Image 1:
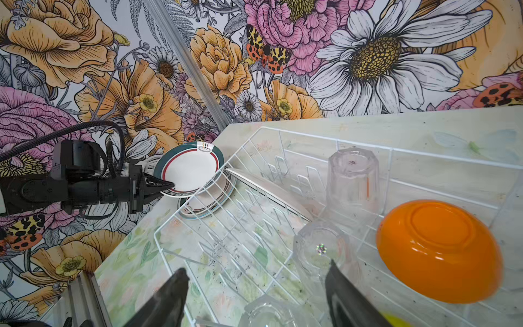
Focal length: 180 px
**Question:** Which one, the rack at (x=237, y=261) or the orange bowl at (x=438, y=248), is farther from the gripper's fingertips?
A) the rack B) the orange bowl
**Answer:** A

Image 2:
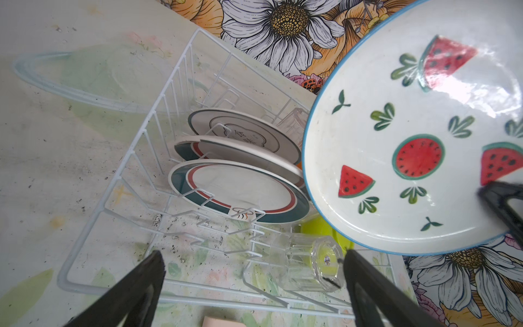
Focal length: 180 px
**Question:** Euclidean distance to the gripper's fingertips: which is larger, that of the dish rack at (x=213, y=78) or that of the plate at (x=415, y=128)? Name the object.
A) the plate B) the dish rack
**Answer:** B

